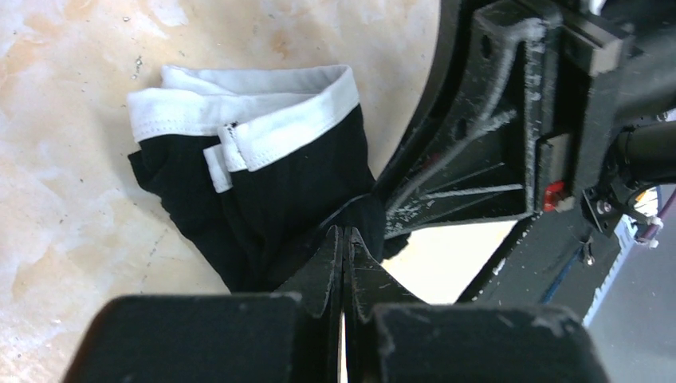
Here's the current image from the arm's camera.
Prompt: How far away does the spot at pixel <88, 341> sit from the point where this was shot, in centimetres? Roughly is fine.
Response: 3

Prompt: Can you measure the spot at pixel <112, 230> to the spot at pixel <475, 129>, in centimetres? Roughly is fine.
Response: 16

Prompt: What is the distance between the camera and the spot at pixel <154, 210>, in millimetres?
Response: 159

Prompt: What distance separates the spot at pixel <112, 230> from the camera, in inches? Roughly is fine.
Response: 6

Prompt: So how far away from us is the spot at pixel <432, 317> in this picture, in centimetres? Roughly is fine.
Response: 3

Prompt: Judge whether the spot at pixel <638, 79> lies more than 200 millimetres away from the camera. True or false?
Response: False

